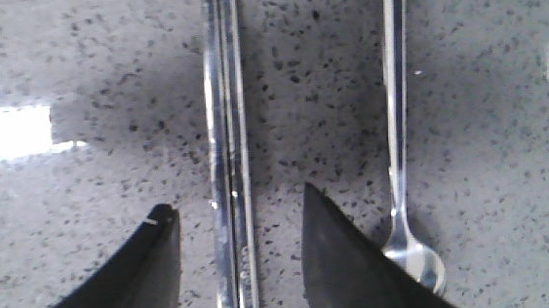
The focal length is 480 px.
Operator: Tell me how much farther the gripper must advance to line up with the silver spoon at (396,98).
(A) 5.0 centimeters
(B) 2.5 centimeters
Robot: A
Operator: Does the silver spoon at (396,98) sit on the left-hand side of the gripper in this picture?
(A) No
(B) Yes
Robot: A
